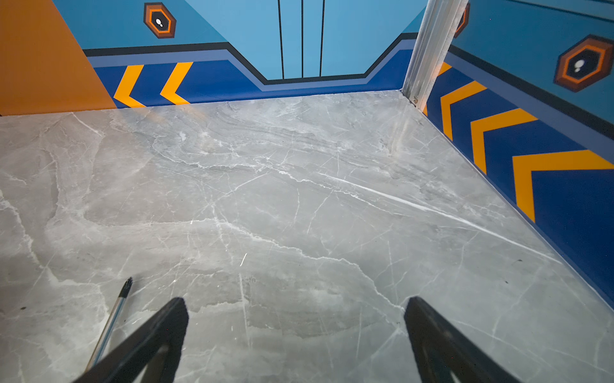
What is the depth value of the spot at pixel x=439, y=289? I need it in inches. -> 6.8
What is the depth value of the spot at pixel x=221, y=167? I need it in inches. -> 10.7
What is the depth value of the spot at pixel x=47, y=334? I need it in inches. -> 6.1
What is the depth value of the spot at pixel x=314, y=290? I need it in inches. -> 6.8
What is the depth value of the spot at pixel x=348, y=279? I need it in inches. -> 7.0
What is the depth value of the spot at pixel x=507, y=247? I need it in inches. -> 7.7
